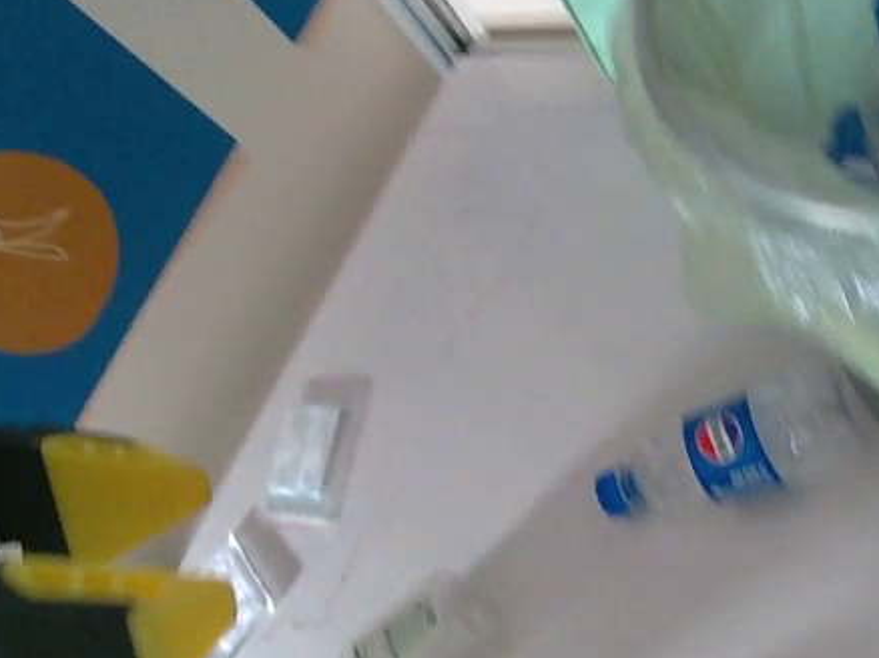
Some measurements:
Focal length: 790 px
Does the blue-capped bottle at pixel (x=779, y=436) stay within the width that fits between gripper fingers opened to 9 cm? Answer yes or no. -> Yes.
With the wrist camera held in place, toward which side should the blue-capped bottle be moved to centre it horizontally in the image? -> Left.
